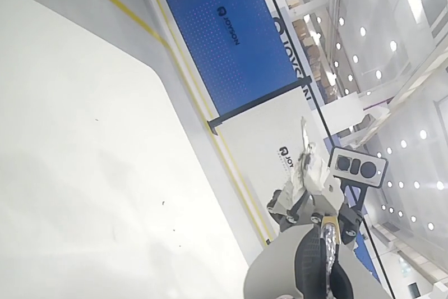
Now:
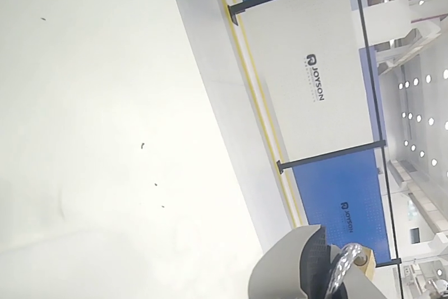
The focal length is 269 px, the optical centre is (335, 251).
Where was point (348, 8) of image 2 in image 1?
[307, 108]
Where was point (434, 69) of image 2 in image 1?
[393, 142]
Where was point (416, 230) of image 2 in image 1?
[413, 285]
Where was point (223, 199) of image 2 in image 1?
[224, 249]
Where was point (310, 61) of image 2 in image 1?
[283, 153]
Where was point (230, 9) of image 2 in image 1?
[209, 123]
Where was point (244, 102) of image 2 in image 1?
[232, 195]
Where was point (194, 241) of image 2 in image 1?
[204, 276]
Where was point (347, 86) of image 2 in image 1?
[320, 167]
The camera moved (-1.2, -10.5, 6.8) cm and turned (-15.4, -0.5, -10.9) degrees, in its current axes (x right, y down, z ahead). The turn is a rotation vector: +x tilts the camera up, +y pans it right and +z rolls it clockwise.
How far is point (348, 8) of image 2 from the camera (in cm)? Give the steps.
In image 1: (307, 108)
Lens distortion: too large to triangulate
Depth by eye: about 228.3 cm
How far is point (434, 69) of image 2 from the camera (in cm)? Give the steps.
In image 1: (393, 142)
Lens distortion: too large to triangulate
Depth by eye: about 666.1 cm
